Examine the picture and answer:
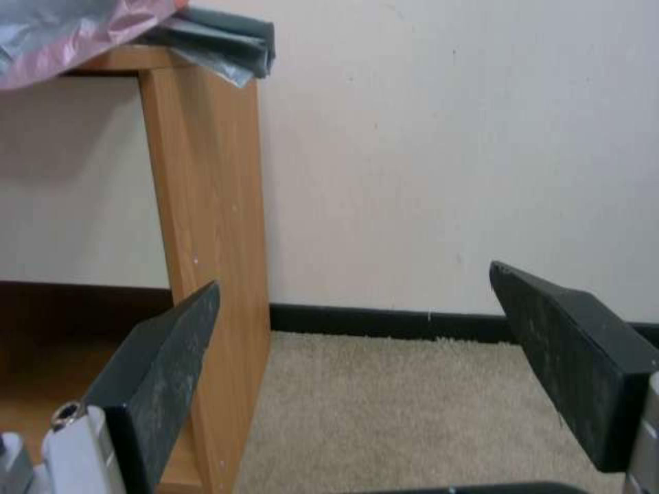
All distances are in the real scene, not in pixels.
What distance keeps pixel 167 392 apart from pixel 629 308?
104.4 cm

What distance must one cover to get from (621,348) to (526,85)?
690 millimetres

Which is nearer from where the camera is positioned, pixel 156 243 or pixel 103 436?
pixel 103 436

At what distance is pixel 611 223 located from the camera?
0.72 meters

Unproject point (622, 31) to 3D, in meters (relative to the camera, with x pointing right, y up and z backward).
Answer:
(0.537, 0.294, -0.607)

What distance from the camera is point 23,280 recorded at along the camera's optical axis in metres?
0.35

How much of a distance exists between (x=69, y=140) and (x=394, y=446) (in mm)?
552

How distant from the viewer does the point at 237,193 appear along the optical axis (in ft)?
1.65

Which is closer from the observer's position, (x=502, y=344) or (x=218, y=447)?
(x=218, y=447)

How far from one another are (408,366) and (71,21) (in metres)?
0.68

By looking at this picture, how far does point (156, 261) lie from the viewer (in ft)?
1.12

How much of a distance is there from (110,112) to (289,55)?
0.40 m

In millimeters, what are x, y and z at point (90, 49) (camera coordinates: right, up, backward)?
(-179, 111, -250)

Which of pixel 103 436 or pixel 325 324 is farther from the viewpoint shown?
pixel 325 324

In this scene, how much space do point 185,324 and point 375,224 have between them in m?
0.65

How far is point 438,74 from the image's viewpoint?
633 millimetres

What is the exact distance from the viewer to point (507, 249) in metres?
0.75

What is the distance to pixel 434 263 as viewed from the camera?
763 mm

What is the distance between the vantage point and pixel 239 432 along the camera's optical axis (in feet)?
1.72

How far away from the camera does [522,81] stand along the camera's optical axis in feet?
2.09

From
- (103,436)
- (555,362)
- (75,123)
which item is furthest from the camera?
(75,123)

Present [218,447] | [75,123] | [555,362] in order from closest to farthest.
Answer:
[555,362] → [75,123] → [218,447]

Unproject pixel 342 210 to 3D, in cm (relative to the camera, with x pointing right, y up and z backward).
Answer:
(2.9, 5.7, -72.3)
